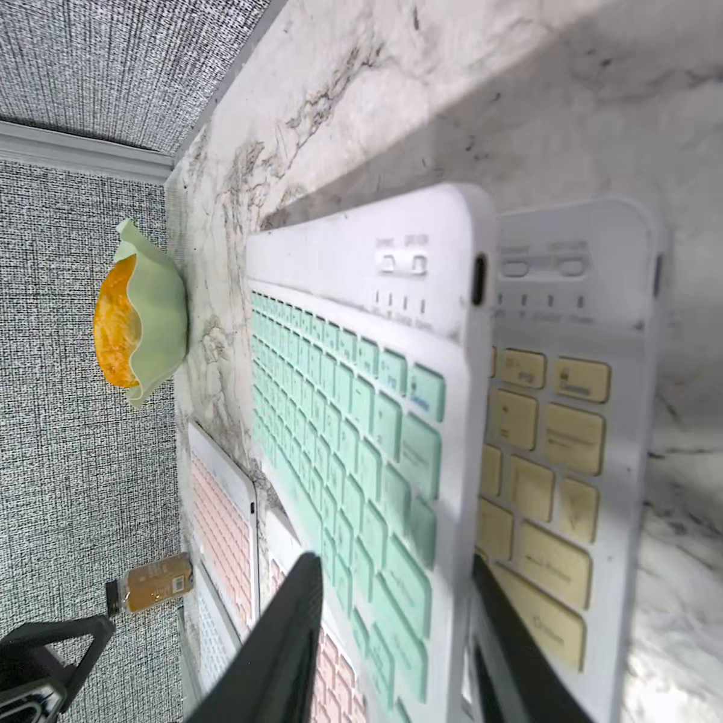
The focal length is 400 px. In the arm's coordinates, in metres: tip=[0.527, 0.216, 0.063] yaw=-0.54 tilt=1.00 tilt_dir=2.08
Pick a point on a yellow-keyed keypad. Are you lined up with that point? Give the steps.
Yellow-keyed keypad: at (551, 561)
Going straight down, the gripper lands at: (401, 578)
Error right in the picture ~ 0.011 m
Error up in the picture ~ -0.005 m, after correcting for the viewing angle (in raw pixels, the point is above the landing spot)
Picture right, in the arm's axes = (cos(yaw), sin(yaw)) = (cos(-0.54), sin(-0.54)) = (0.858, -0.514)
Picture up, in the arm's axes = (-sin(yaw), cos(yaw)) = (0.514, 0.858)
Move = error right * picture right + error up * picture up = 0.011 * (0.858, -0.514) + (-0.005) * (0.514, 0.858) = (0.007, -0.010) m
Target = tip + move = (0.527, 0.216) + (0.007, -0.010) = (0.534, 0.206) m
Distance to move = sqrt(0.007**2 + (-0.010)**2) = 0.012 m
Lined up (within 0.02 m)? 0.012 < 0.02, so yes
